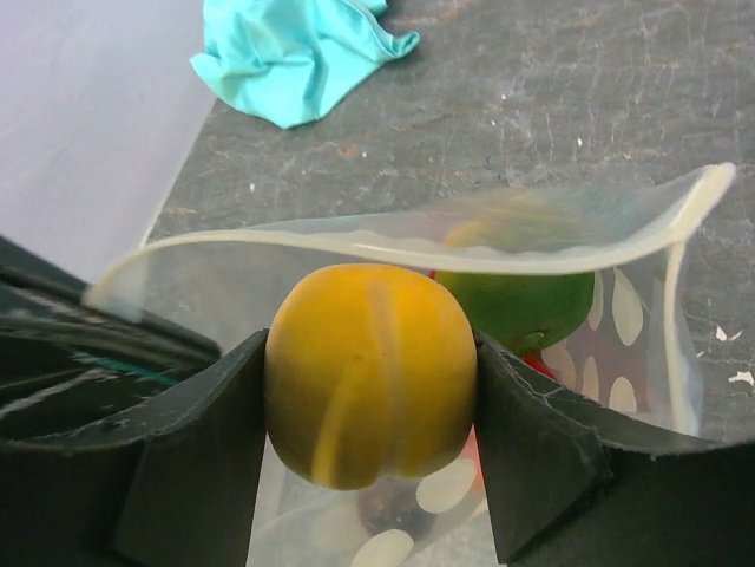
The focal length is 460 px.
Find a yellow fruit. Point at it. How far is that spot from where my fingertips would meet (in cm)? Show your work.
Where the fingertips would meet: pixel (371, 337), depth ≈ 14.9 cm
Yellow fruit: pixel (371, 354), depth ≈ 10.9 cm
Forward = object depth − fingertip depth = 10.9 − 14.9 = -4.0 cm
Right of the fingertips ≈ 0.0 cm
Down from the fingertips ≈ 0.0 cm
Straight-line distance = √(forward² + right² + down²) = √((-4.0)² + 0.0² + 0.0²) = 4.0 cm
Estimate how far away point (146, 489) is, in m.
0.064
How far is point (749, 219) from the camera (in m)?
0.266
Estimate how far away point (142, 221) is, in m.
0.609
